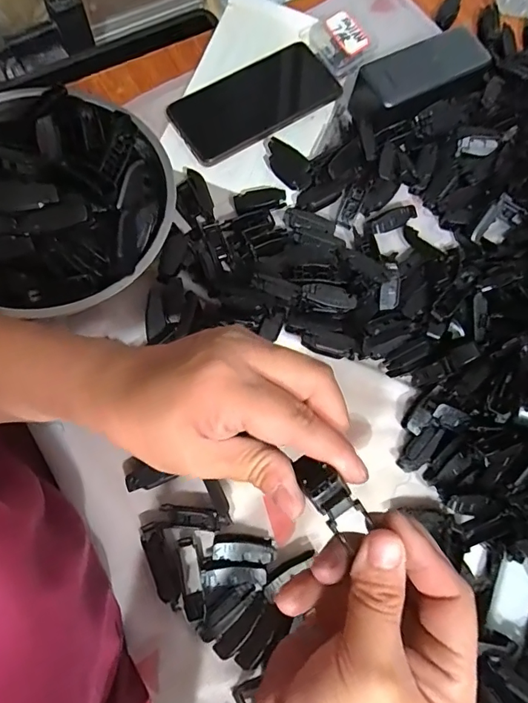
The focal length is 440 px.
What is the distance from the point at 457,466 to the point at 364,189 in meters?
0.26

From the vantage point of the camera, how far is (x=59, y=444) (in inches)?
13.94

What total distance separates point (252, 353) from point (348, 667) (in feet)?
0.40

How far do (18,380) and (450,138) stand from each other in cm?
43.8

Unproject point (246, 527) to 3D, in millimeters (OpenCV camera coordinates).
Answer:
(-14, 141, 352)

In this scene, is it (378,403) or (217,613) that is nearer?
(217,613)

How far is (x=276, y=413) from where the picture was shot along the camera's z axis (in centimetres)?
17.8

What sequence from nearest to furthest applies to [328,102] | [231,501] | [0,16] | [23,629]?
[23,629]
[231,501]
[328,102]
[0,16]

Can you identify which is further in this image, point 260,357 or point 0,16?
point 0,16

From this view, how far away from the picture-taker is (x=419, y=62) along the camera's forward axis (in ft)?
1.38

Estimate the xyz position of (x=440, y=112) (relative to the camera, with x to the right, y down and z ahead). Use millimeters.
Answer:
(172, -233, 428)

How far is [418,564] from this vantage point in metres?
0.18

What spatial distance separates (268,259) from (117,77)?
257 millimetres

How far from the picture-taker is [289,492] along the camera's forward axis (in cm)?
18.6

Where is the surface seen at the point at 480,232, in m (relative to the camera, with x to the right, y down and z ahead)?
(0.200, -0.110, 0.406)

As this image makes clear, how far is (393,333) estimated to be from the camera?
15.08 inches

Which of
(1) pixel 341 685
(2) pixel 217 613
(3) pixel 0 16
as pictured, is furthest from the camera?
(3) pixel 0 16

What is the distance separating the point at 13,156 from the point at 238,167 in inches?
7.63

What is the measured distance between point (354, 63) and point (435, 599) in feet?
1.57

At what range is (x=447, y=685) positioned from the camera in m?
0.16

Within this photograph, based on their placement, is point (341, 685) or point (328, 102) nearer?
point (341, 685)

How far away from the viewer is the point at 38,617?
0.20 m

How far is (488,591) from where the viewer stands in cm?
34.0
